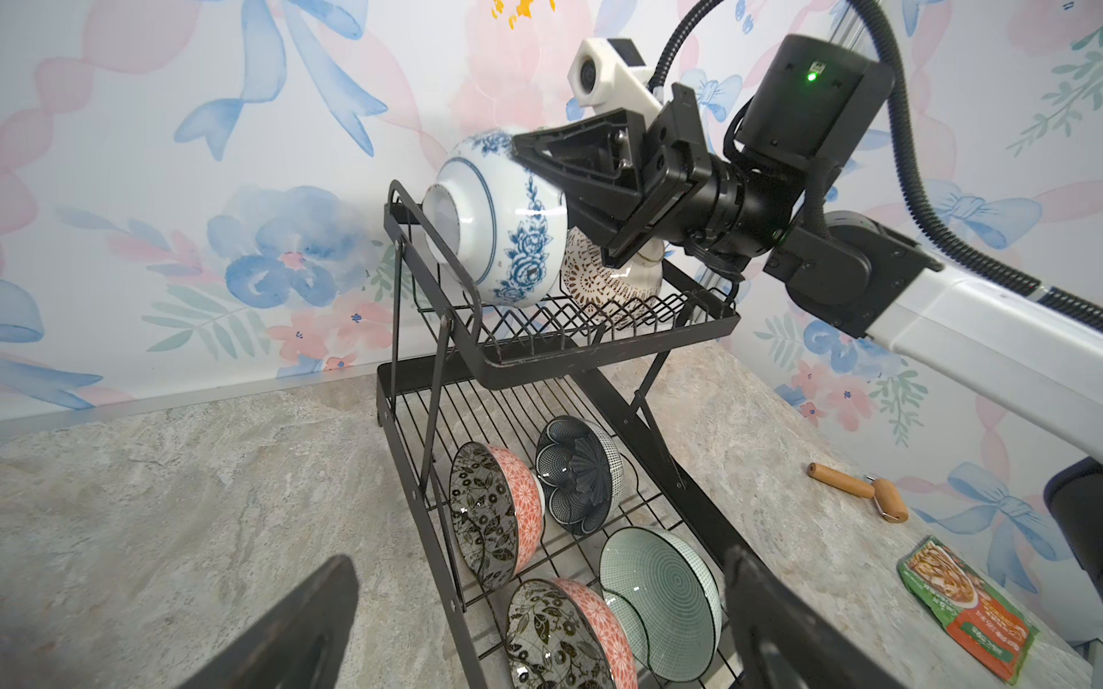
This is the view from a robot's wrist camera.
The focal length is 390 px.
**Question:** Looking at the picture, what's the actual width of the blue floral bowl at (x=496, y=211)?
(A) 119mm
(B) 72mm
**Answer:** (B)

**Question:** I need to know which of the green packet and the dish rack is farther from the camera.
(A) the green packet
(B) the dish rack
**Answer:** (A)

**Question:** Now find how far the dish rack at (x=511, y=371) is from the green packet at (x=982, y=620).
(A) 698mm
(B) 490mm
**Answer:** (A)

